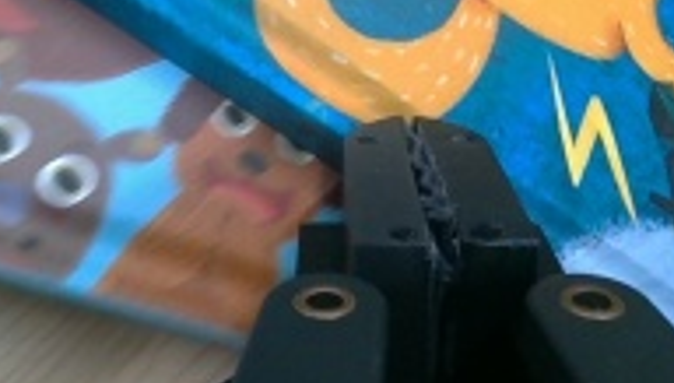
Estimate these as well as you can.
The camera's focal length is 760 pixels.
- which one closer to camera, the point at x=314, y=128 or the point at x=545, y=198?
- The point at x=314, y=128.
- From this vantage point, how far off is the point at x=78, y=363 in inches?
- 4.4 inches.
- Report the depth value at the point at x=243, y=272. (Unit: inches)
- 3.7 inches.
